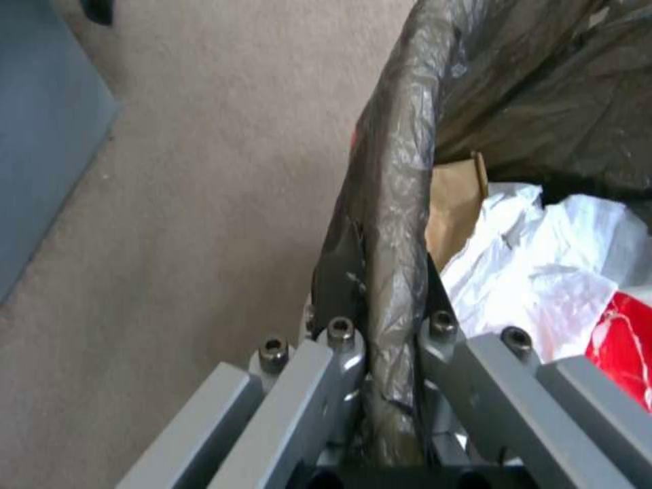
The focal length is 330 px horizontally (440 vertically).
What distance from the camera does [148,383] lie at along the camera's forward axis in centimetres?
45.9

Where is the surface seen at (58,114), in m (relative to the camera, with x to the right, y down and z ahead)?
(-0.546, -0.205, 0.669)

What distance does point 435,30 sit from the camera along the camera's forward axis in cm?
13.4

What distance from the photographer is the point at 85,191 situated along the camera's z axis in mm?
592

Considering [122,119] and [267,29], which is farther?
[267,29]

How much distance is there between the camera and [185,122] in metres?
0.68

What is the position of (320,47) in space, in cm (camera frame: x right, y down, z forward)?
(-1.1, -37.2, 81.6)

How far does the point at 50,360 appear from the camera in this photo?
0.46 meters

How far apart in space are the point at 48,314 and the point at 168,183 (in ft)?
0.78

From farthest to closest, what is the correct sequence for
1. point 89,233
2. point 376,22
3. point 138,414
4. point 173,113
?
point 376,22
point 173,113
point 89,233
point 138,414

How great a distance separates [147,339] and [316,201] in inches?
12.63

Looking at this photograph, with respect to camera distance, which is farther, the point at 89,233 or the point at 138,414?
the point at 89,233

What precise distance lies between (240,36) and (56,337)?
2.054ft

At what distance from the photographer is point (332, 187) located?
24.56 inches

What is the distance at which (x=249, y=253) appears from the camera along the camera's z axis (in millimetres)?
554

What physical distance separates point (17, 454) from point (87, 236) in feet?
0.88

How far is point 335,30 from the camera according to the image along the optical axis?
852mm

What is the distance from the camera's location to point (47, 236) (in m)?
0.55

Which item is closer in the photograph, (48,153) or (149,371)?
(149,371)

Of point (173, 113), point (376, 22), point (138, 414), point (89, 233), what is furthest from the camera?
point (376, 22)

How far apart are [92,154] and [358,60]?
59.9cm

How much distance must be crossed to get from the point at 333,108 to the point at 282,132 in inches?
4.93

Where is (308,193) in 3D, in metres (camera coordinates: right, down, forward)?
(-0.032, -0.076, 0.615)
